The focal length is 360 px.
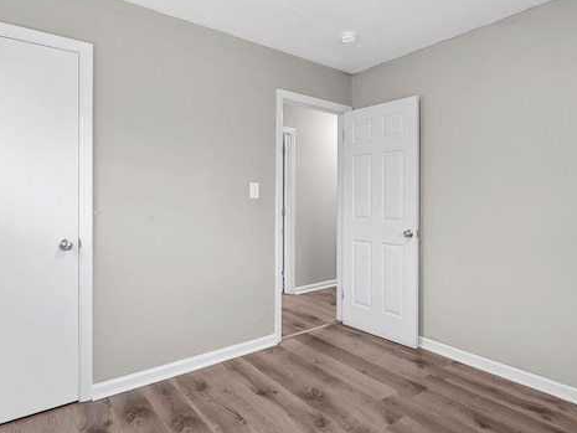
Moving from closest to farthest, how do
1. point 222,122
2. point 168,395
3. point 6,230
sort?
1. point 6,230
2. point 168,395
3. point 222,122

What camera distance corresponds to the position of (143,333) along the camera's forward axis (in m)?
2.43

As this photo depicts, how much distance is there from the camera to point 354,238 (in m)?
3.47

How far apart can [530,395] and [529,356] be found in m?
0.24

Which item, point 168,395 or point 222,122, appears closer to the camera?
point 168,395

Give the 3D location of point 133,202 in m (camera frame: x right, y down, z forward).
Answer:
(-1.02, -0.09, 2.36)

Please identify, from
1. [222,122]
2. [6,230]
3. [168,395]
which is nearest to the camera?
[6,230]

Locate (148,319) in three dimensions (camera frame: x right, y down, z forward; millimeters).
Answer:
(-956, 702, 2450)

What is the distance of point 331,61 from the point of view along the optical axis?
10.7 feet

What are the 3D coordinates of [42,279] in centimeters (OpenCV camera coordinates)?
(-141, 36, 206)

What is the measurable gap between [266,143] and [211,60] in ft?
2.47

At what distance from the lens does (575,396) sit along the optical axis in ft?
7.14

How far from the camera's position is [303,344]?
310 cm

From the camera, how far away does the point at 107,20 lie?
2247 millimetres

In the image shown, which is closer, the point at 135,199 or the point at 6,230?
the point at 6,230

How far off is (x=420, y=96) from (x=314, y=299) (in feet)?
8.68

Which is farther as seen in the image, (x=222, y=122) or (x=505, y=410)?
(x=222, y=122)

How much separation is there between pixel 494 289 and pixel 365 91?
211 cm

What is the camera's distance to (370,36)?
2749 mm

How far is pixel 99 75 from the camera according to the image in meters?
2.23

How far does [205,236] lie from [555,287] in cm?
240

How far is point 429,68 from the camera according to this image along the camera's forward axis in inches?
115

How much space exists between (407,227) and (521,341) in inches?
44.3
